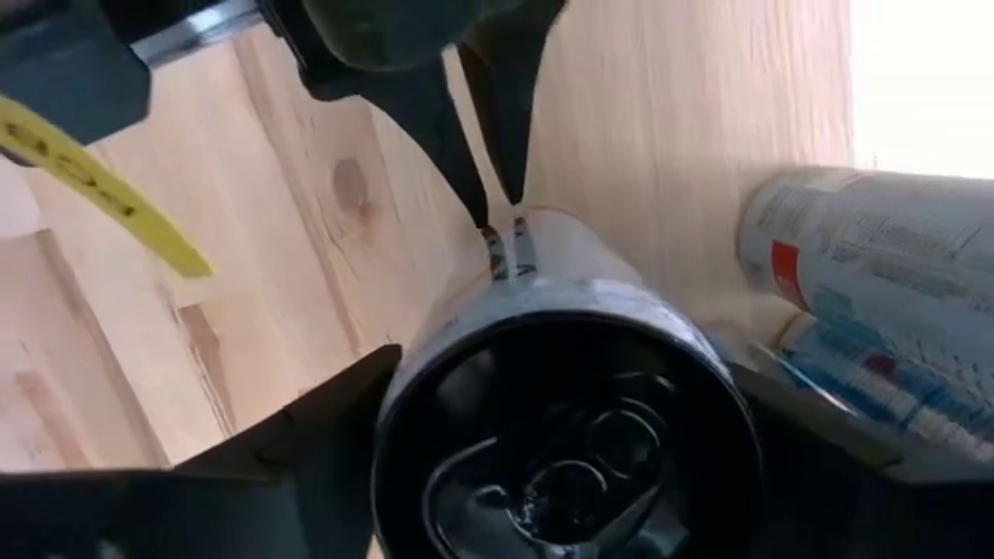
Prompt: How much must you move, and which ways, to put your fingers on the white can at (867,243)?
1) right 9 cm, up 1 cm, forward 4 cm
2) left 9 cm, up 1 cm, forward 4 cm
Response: 1

